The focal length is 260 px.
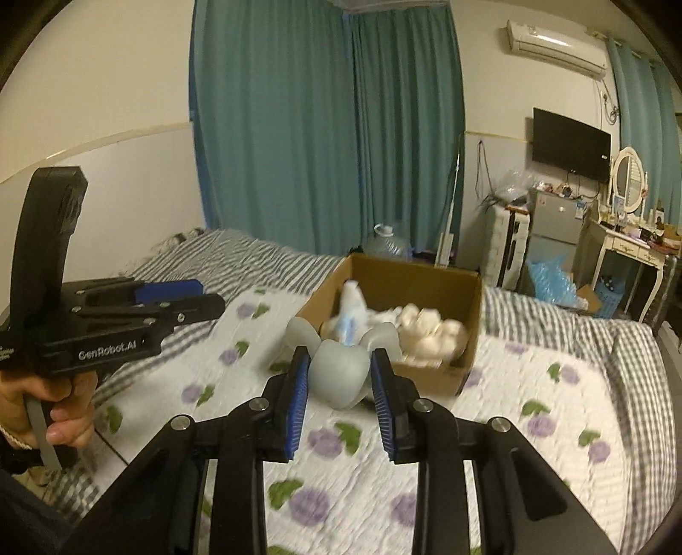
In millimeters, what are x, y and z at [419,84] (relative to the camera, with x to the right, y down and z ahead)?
(640, -1642, 1608)

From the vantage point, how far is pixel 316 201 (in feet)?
5.784

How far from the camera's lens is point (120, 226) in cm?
64.6

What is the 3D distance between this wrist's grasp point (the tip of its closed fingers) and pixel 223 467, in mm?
84

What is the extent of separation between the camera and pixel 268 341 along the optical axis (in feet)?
1.444

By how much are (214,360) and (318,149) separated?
1616 mm

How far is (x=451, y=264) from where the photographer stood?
217.5 cm

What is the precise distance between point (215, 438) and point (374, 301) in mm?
419

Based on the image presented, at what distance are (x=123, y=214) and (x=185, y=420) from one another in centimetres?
95.0

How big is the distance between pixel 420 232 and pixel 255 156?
1566 mm

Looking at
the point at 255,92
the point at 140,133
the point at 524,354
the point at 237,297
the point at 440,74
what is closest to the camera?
the point at 524,354

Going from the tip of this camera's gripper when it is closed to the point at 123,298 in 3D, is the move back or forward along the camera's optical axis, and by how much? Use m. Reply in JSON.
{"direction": "forward", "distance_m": 0.025}

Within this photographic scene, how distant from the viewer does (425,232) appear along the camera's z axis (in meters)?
2.234

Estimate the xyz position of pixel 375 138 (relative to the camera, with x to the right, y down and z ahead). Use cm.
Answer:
(29.9, -127.5, 201.0)

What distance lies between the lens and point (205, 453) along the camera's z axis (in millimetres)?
62

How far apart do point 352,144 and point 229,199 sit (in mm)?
1318

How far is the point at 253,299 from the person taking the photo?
54.5cm

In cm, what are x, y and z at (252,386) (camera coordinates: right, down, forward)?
(-13.4, 15.2, 36.7)

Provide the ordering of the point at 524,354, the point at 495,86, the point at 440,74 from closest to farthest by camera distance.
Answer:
the point at 524,354, the point at 495,86, the point at 440,74

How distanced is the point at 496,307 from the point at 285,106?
59.10 inches

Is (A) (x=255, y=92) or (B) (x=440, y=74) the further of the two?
(B) (x=440, y=74)

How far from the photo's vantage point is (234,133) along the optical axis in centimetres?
104.3

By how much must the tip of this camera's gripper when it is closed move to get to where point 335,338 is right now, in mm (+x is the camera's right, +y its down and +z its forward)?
(-8, 32, 217)

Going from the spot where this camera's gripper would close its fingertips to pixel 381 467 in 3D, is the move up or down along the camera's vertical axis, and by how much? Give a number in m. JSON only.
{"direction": "down", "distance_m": 0.169}

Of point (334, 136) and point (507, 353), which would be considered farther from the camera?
point (334, 136)

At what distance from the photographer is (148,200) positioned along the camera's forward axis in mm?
725
